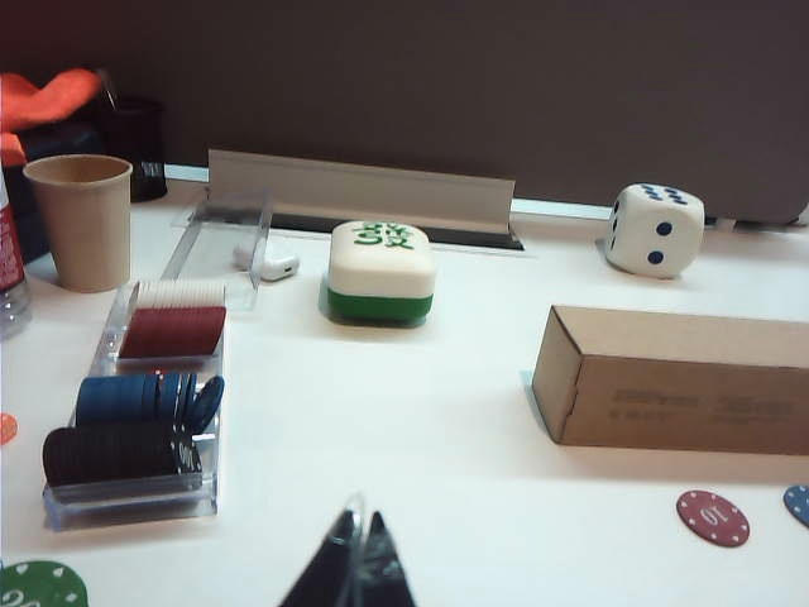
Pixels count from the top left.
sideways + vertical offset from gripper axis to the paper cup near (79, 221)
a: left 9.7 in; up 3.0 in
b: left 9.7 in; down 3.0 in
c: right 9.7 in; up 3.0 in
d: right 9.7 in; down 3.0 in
b: left 9.7 in; down 3.0 in
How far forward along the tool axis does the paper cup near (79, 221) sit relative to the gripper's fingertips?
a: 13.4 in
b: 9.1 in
a: 13.4 in
